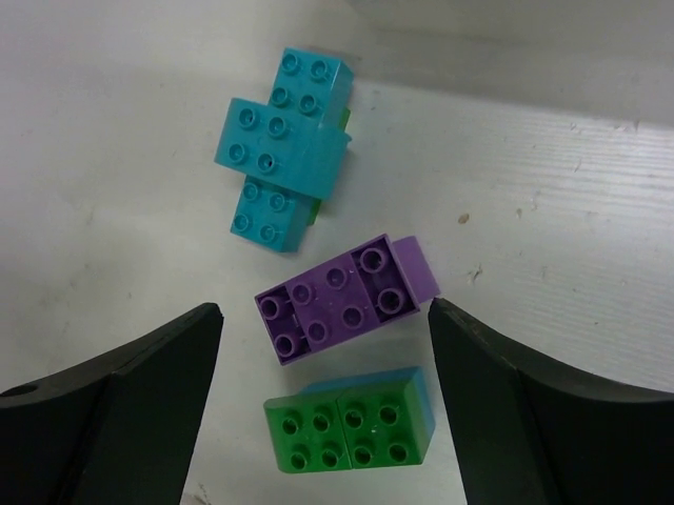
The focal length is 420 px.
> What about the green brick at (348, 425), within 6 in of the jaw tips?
yes
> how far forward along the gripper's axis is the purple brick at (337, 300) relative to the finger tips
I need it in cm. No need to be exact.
1 cm
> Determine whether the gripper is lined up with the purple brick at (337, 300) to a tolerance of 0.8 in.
yes
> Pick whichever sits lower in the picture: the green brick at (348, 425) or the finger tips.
the green brick at (348, 425)
